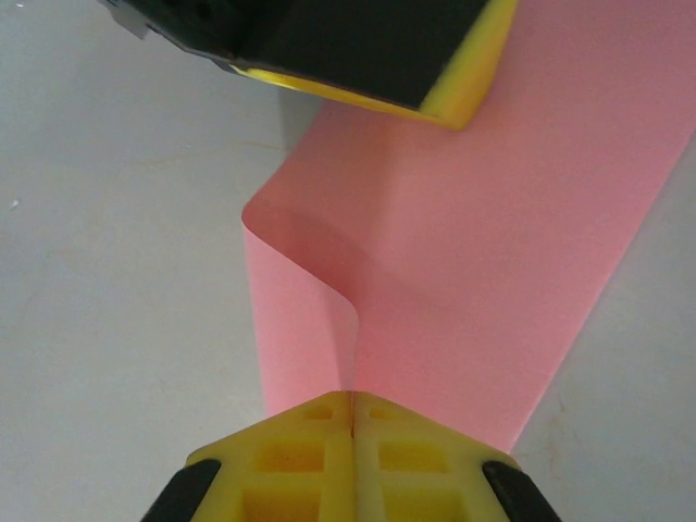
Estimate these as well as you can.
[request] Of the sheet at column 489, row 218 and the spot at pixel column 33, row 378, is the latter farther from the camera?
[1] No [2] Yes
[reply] [2]
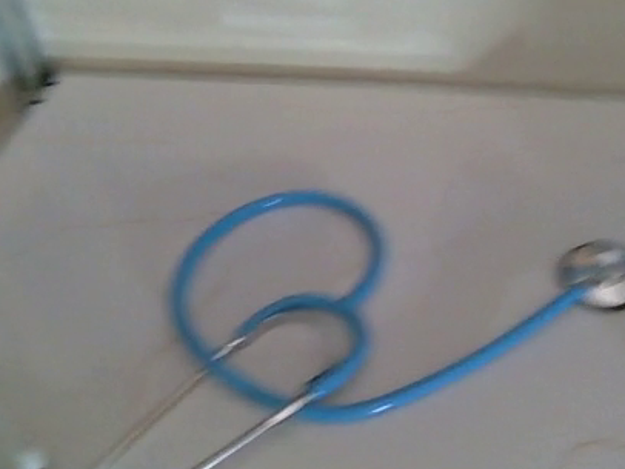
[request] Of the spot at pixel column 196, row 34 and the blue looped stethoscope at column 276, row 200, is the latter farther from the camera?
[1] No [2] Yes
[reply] [1]
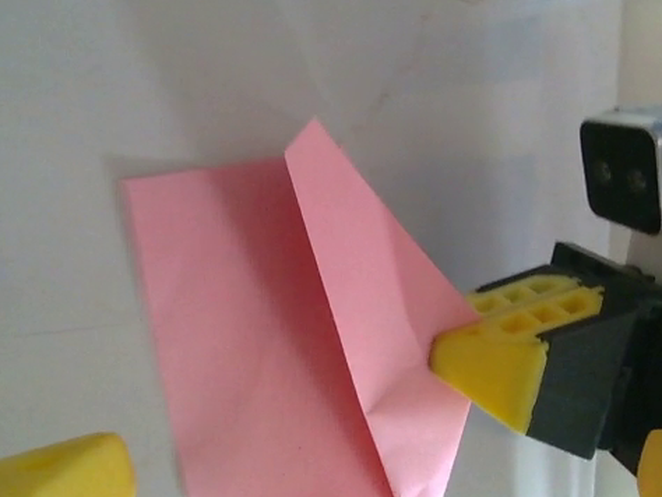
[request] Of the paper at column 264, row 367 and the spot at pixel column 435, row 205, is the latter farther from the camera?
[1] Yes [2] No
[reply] [1]
